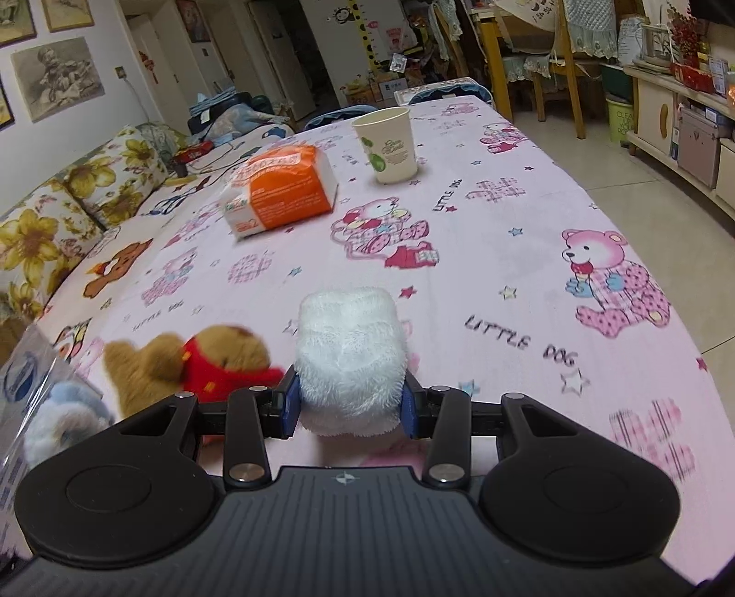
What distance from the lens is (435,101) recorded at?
622mm

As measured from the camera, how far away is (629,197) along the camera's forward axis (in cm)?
79.9

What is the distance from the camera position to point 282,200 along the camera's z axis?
1.037ft

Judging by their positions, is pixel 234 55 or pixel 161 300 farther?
pixel 234 55

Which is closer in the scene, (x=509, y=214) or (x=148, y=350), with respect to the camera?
(x=148, y=350)

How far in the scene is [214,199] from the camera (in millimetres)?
525

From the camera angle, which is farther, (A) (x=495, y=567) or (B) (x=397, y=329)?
(B) (x=397, y=329)

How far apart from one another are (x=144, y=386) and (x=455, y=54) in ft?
7.47

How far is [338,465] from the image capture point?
135 millimetres

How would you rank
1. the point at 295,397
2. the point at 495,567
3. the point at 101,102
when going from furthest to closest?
the point at 101,102 → the point at 295,397 → the point at 495,567

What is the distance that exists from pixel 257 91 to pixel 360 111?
307.6 centimetres

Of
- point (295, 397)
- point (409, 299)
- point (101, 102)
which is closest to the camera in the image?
point (295, 397)

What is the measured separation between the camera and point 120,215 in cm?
101.9

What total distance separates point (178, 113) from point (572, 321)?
272.6 cm

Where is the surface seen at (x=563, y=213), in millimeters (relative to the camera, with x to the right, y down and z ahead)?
(162, -59, 216)

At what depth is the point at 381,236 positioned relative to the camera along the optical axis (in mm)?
266

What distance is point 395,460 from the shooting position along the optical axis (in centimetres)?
12.9

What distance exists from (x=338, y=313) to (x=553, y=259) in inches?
5.75

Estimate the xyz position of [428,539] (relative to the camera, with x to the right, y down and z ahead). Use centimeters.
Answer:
(1.2, 3.7, 4.0)

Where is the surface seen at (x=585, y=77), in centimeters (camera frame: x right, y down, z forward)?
(117.7, -106.2, 112.9)

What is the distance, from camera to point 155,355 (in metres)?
0.13

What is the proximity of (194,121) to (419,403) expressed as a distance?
6.205 feet

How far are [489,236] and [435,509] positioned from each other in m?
0.21
